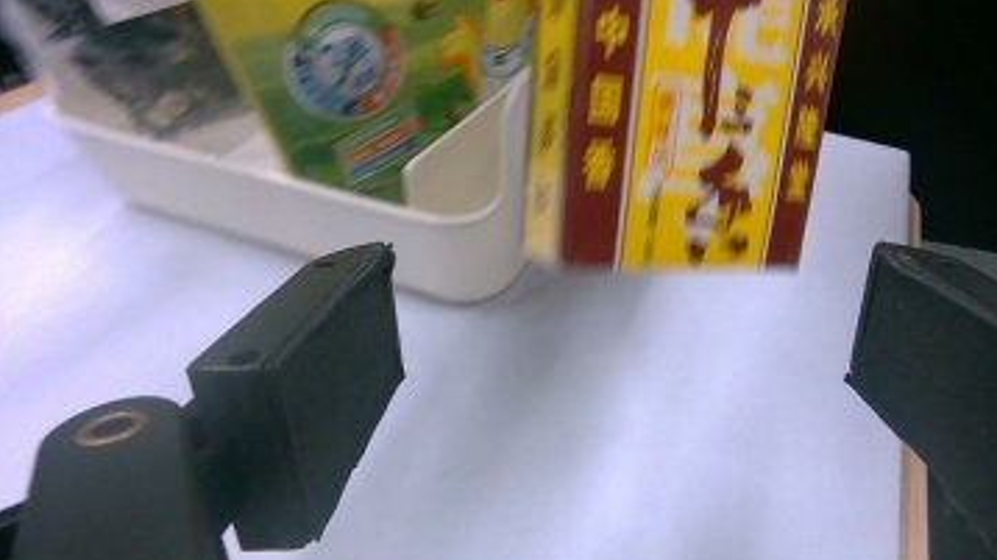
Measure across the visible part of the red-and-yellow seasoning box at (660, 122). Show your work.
True span ≈ 6.9 cm
Endpoints: (533, 122), (822, 122)
Span in pixels = 822 − 533 = 289 px
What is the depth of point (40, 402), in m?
0.21
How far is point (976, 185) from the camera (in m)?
1.21
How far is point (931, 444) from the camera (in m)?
0.09
